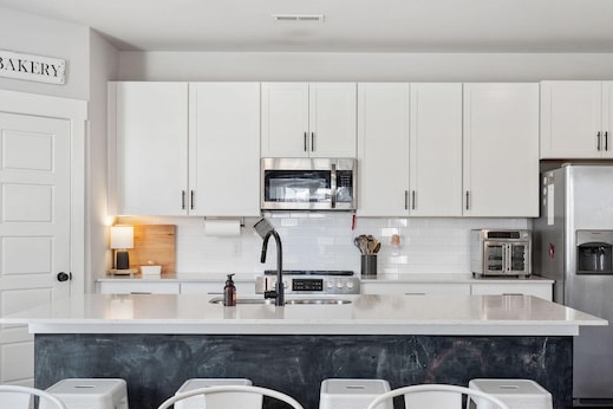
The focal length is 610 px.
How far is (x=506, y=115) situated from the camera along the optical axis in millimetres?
4693

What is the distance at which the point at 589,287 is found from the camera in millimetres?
4179

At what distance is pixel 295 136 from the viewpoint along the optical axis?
4.76 meters

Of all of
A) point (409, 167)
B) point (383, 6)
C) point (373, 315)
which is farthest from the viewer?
point (409, 167)

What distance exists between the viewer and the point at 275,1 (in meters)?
3.95

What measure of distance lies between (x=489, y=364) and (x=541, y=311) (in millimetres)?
343

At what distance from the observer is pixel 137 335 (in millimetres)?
2757

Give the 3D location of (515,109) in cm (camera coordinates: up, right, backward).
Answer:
(73, 161, -469)

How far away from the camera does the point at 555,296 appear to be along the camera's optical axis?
4356 millimetres

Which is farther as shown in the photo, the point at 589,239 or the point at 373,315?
the point at 589,239

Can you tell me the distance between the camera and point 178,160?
479cm

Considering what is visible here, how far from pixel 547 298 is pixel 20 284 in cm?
365

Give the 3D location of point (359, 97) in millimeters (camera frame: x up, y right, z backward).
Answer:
(827, 413, -4755)

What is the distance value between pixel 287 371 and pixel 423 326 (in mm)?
639

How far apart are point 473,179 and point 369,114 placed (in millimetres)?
948

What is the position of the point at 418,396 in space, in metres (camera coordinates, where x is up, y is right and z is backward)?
(-0.60, 0.35, -1.89)

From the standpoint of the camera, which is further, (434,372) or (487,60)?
(487,60)

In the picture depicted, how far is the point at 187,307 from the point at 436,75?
122 inches

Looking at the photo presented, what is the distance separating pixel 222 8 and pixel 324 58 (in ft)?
3.89

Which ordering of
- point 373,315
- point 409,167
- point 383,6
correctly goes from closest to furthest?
1. point 373,315
2. point 383,6
3. point 409,167

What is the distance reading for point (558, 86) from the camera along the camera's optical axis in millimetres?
4665

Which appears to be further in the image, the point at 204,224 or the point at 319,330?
the point at 204,224

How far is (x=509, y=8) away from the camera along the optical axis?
3988 millimetres
